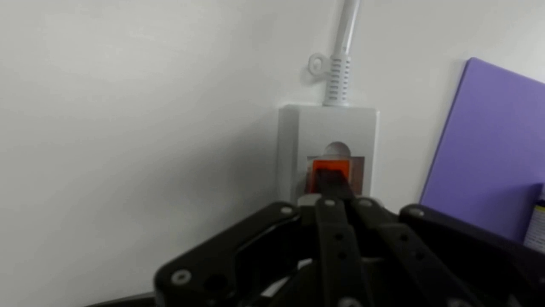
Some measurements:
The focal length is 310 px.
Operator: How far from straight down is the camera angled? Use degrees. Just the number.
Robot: 14
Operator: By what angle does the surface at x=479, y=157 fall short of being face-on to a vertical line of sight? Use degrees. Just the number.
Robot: 1
